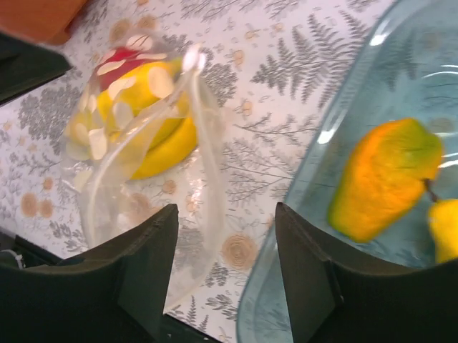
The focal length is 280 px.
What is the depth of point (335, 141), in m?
0.279
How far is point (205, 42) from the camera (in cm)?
33.3
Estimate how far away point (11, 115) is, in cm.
46.4
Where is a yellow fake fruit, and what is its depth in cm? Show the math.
Position in the image: (398, 155)
Edges: (342, 232), (422, 126)
Size in pixels = √((422 − 342)² + (232 − 126)²) = 133 px
Real size ≈ 10.2 cm
Distance = focal length × real size / size in pixels = 280 × 10.2 / 133 = 21.5 cm
